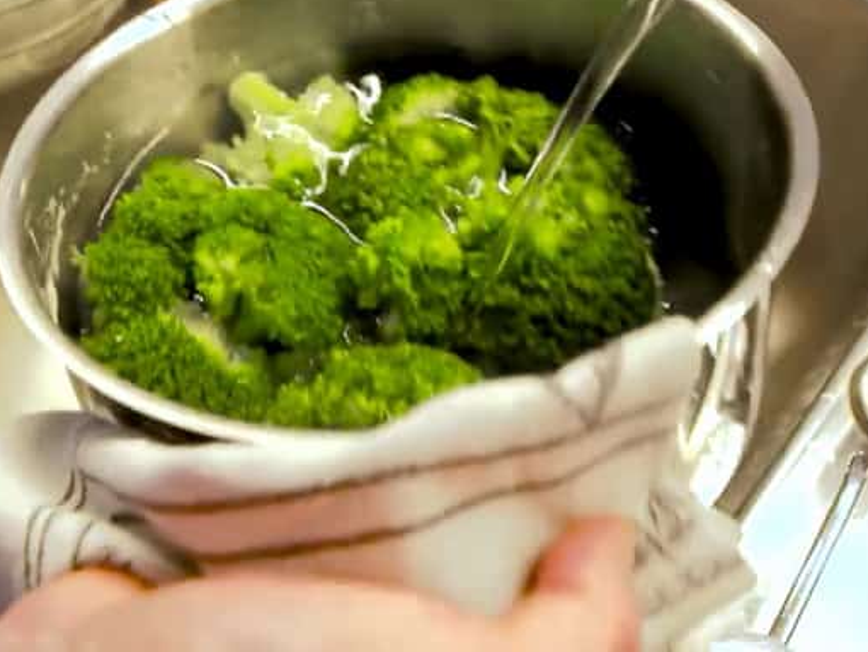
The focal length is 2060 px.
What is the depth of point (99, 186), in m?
0.609
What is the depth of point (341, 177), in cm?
59.3
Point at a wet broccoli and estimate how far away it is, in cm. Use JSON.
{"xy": [380, 288], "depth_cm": 56.2}
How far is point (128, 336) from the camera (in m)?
0.554
